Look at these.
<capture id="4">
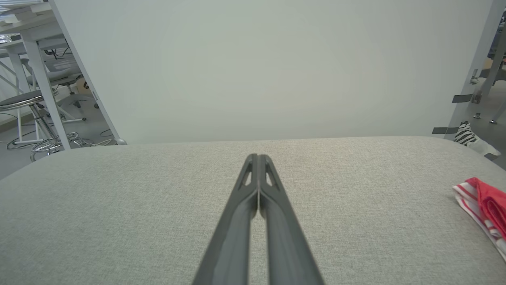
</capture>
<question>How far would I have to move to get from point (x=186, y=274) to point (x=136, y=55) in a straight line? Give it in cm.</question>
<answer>67.7</answer>
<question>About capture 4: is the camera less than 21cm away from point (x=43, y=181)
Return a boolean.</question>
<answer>false</answer>
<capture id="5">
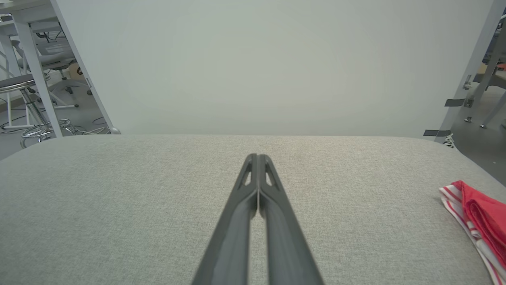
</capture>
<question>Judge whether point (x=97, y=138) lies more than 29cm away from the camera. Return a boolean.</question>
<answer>true</answer>
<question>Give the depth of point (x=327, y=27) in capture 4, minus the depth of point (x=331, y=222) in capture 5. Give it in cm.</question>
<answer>23.5</answer>
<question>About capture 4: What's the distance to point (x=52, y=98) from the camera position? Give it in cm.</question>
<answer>100.2</answer>
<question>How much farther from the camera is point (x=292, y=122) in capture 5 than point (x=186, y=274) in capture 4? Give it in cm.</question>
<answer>44.2</answer>
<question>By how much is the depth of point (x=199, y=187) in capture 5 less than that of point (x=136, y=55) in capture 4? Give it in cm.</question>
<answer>32.4</answer>
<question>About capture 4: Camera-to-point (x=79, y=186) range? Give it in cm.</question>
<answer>36.3</answer>
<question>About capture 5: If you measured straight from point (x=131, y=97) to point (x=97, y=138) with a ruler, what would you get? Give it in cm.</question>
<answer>28.2</answer>
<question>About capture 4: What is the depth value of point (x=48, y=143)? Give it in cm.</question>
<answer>135.2</answer>
